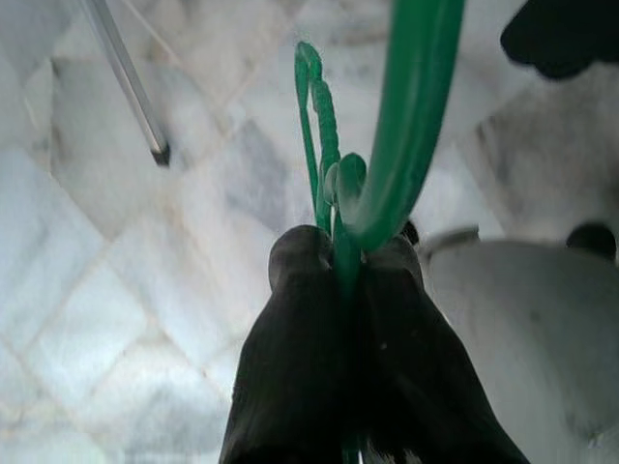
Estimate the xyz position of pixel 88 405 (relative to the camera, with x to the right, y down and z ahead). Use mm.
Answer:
(-403, 313, 704)

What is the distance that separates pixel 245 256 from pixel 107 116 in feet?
1.066

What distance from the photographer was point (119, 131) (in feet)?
2.096

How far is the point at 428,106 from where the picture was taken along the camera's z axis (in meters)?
0.066

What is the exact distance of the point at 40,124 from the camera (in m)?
0.660

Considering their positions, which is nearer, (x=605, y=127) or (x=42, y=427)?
(x=605, y=127)

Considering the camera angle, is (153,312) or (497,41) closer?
(497,41)

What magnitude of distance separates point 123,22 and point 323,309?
715mm

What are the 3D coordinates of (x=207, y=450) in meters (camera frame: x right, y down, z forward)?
(-0.180, 0.384, 0.683)

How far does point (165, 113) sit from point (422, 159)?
63.4 cm

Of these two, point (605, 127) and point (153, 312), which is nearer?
point (605, 127)

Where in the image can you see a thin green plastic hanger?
(387,164)

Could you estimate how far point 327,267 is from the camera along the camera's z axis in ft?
0.249

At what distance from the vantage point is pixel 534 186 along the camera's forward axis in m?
0.574

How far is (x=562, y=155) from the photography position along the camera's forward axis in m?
0.565

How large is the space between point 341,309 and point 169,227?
2.081 ft

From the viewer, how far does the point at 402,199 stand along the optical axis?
0.075 m

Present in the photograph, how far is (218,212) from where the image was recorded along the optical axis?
63.7cm
